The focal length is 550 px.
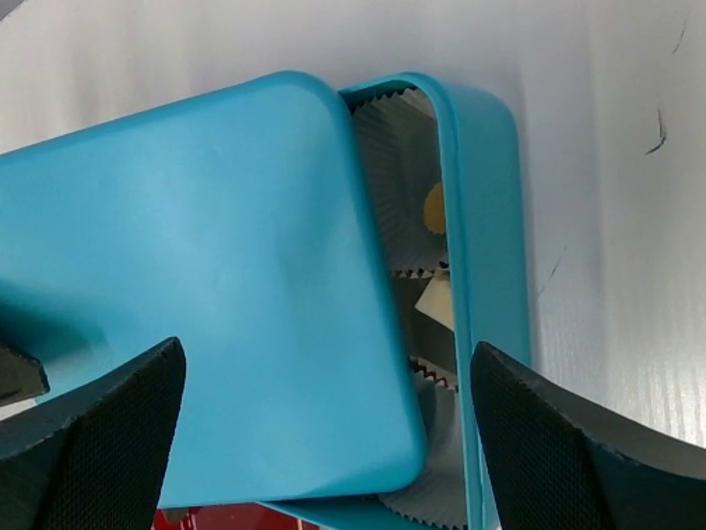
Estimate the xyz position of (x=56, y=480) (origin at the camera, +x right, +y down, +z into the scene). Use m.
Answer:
(-0.044, 0.032, 0.078)

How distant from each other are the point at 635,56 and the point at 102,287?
0.224 m

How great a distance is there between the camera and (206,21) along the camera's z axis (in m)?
0.333

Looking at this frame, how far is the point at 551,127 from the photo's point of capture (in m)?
0.218

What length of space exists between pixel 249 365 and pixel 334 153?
3.74 inches

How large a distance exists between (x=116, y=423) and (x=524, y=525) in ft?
0.267

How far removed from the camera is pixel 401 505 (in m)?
0.245

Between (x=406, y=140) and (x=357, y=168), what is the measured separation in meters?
0.048

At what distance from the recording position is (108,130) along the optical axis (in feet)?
0.693

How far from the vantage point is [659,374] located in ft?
0.667

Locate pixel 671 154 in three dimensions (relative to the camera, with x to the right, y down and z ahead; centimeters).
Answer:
(11.1, -3.8, 19.4)

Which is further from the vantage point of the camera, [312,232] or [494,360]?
[312,232]

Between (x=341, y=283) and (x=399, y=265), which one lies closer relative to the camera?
(x=341, y=283)

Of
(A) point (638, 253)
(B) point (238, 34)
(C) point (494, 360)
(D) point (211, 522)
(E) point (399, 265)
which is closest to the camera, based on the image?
(C) point (494, 360)

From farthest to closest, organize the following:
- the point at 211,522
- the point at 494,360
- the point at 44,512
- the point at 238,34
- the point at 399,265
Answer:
the point at 211,522
the point at 238,34
the point at 399,265
the point at 494,360
the point at 44,512

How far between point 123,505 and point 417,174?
180mm

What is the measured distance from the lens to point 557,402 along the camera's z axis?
0.333 ft

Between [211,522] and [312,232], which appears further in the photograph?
[211,522]

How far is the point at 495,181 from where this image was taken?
20.5cm

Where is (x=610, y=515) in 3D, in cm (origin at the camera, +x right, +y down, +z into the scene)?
(3.6, 3.5, 7.5)

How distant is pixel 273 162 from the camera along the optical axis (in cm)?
20.2

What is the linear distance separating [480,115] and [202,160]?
0.339 ft

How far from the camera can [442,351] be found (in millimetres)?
233
